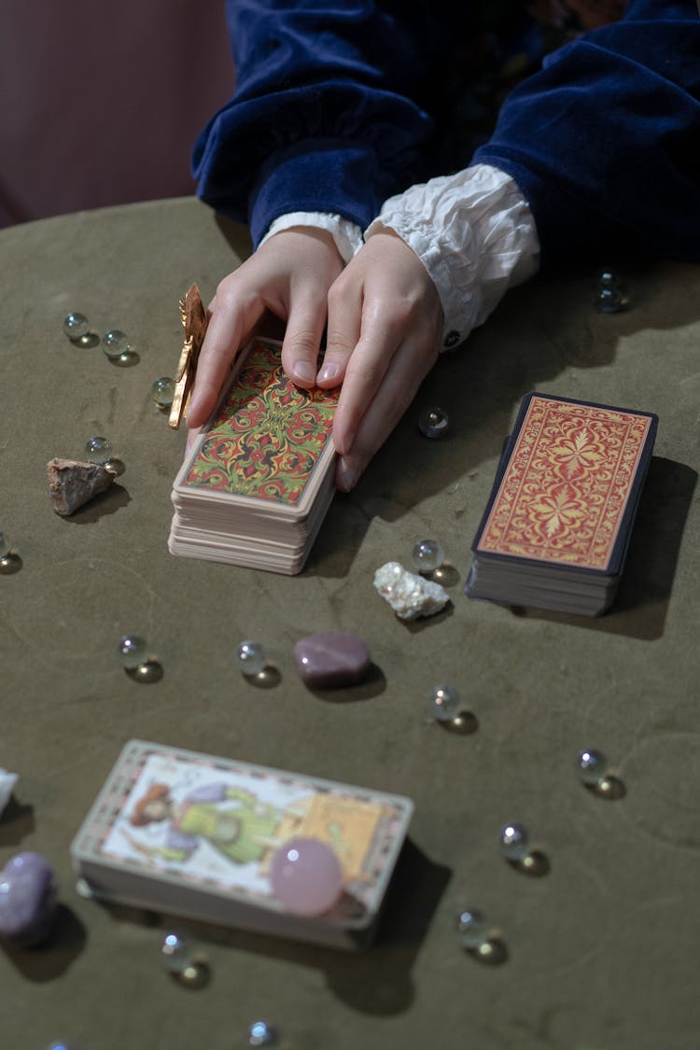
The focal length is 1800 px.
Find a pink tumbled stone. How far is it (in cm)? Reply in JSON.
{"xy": [331, 660], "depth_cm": 79.5}
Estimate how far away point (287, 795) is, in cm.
73.5
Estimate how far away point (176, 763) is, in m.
0.748
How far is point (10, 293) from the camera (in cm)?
101.9
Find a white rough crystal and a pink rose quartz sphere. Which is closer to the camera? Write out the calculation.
White rough crystal: at (410, 591), depth ≈ 82.3 cm
Pink rose quartz sphere: at (305, 875), depth ≈ 69.9 cm
Compare the depths: 69.9 < 82.3
Answer: pink rose quartz sphere
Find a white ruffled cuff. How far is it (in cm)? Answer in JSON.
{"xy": [466, 242], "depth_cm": 94.8}
